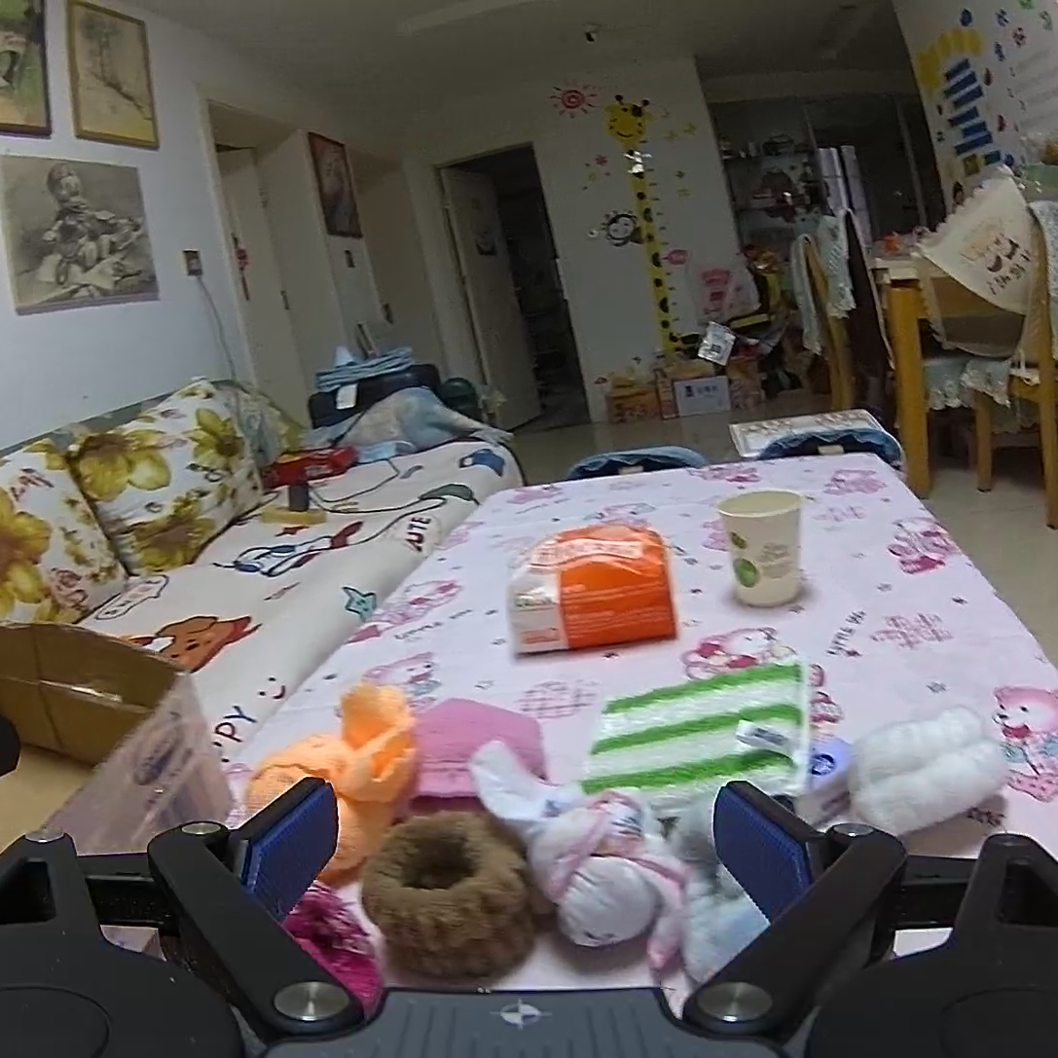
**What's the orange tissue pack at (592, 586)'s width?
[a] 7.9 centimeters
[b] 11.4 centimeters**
[b] 11.4 centimeters

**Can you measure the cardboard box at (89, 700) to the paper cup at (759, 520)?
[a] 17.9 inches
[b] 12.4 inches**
[a] 17.9 inches

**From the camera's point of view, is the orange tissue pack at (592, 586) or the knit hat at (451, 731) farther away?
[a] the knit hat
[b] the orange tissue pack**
[b] the orange tissue pack

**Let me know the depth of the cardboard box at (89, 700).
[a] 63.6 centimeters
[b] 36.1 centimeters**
[b] 36.1 centimeters

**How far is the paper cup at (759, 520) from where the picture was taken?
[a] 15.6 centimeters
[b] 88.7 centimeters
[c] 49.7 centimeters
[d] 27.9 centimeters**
[c] 49.7 centimeters

